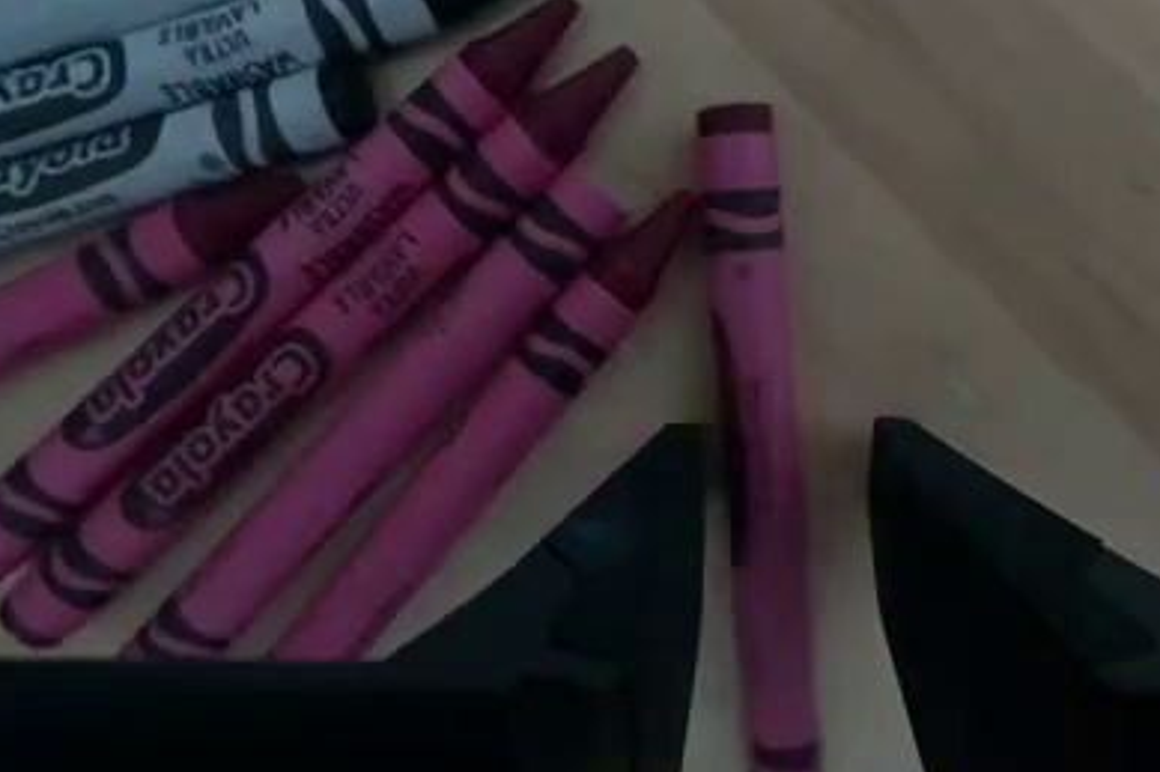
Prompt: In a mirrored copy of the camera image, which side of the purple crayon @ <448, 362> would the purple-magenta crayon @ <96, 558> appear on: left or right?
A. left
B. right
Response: B.

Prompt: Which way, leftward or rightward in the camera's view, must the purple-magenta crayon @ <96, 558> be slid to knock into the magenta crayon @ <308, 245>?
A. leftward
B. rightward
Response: B.

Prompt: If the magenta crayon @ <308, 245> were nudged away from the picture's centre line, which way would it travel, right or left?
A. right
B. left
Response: B.

